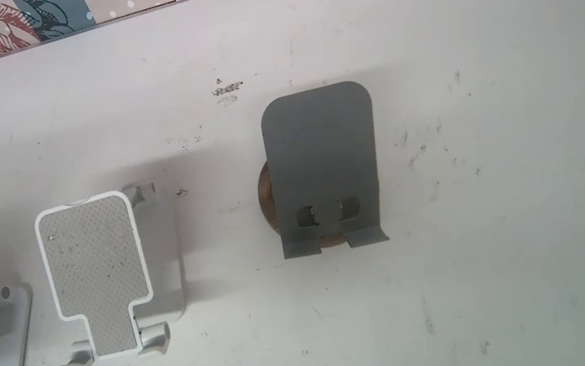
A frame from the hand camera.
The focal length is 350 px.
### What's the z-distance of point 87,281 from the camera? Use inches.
about 8 in

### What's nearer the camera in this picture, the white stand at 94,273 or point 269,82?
the white stand at 94,273

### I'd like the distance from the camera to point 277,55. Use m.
about 0.37 m

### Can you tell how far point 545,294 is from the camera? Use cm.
about 26 cm

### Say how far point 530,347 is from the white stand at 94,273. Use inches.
about 11 in

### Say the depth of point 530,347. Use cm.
about 25 cm

